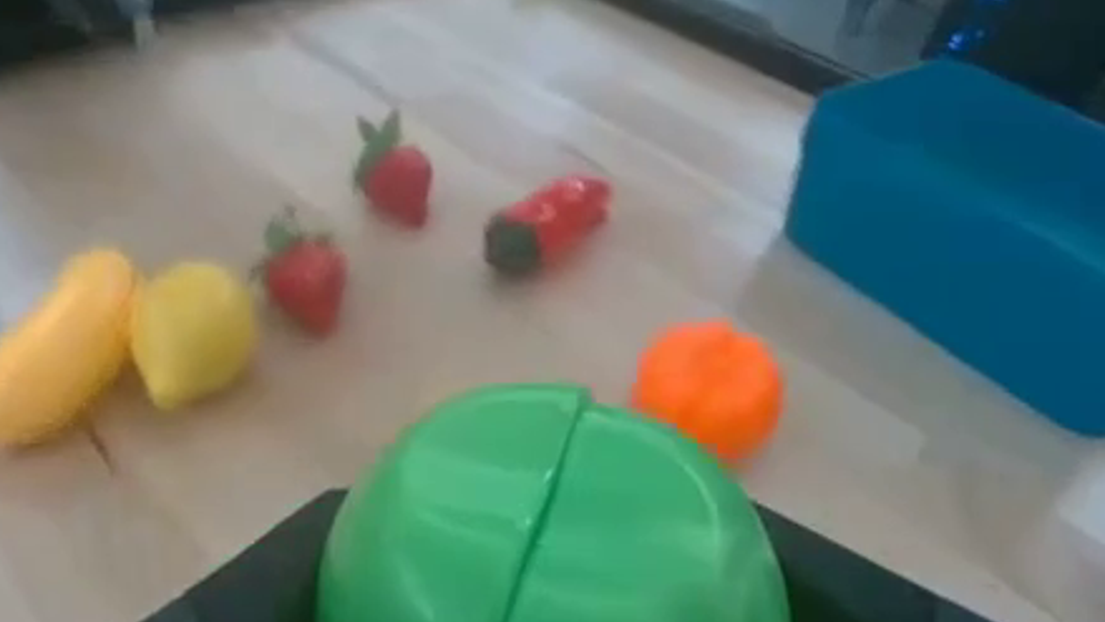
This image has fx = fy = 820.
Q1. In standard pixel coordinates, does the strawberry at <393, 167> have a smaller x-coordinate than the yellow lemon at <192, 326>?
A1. no

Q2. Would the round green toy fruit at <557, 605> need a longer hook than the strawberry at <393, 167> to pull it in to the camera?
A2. no

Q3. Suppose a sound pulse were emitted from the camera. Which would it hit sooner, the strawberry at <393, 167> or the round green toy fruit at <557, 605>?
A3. the round green toy fruit

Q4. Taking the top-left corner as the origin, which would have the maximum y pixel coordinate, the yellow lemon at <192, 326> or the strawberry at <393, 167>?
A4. the yellow lemon

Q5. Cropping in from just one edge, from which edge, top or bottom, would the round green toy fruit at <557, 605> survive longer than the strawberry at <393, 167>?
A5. top

